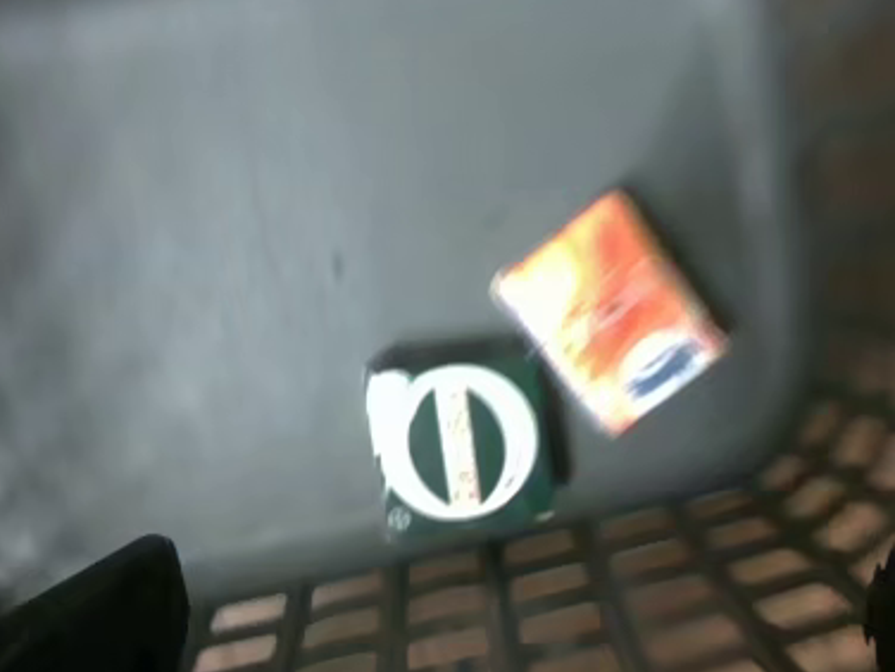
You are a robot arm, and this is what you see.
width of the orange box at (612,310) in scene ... 6 cm
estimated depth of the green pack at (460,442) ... 29 cm
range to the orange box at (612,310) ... 30 cm
